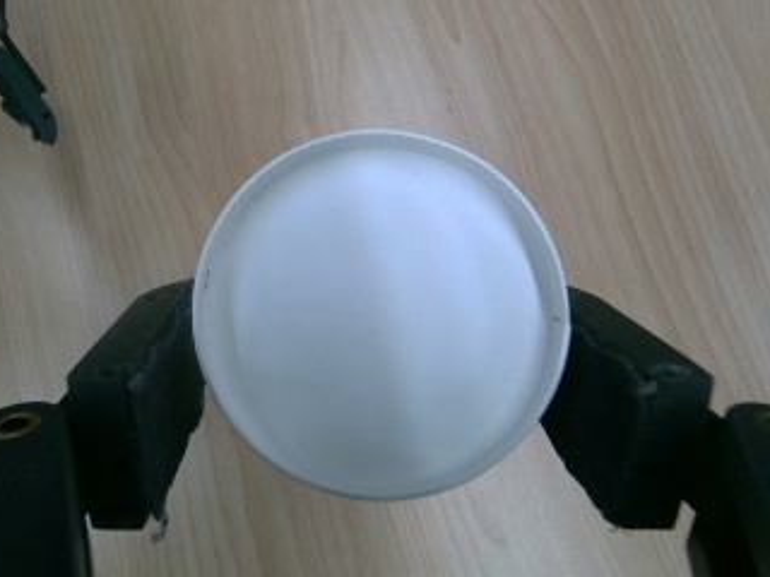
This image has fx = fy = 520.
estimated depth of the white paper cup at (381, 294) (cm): 8
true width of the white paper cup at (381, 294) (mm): 57
